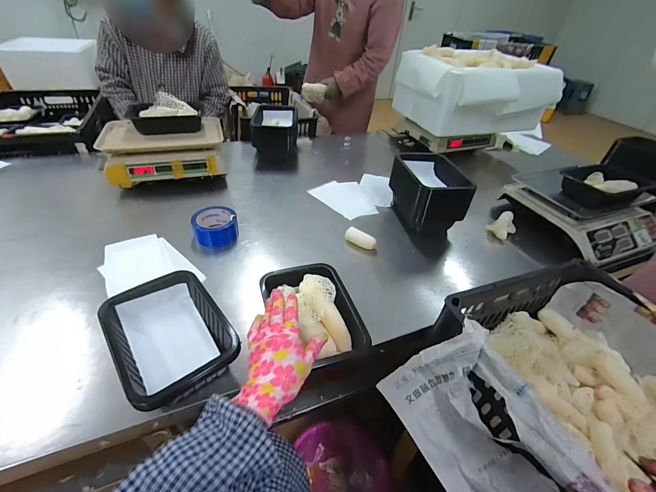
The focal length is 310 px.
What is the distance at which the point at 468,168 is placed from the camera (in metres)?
1.453

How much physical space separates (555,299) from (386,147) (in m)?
0.996

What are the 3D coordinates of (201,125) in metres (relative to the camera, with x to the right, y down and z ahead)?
(-0.414, -0.393, 1.011)

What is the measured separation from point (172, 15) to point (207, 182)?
29.95 inches

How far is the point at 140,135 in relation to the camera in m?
0.932

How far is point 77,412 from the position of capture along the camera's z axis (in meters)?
0.713

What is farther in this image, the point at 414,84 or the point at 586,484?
the point at 414,84

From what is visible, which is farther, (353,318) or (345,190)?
(345,190)

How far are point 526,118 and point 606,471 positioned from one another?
118.1 cm

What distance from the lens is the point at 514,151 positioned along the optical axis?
4.713ft

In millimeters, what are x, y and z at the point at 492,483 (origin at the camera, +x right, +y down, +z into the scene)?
(230, 333, 434)

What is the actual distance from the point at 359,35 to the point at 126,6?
2.864 feet

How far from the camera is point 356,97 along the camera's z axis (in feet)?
4.955

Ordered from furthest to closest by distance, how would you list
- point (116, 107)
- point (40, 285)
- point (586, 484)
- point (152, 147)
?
point (116, 107), point (152, 147), point (40, 285), point (586, 484)

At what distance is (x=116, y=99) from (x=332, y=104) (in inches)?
37.15

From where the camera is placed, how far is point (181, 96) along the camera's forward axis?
133.1 centimetres

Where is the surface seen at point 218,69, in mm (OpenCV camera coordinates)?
(-479, -775, 1355)

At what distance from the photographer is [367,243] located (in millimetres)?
776

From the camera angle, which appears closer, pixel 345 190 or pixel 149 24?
pixel 345 190

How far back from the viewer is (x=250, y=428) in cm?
32.2

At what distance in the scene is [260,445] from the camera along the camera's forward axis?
32.0 centimetres

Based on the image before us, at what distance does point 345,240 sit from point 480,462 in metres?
0.515

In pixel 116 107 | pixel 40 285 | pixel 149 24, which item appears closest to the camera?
pixel 40 285
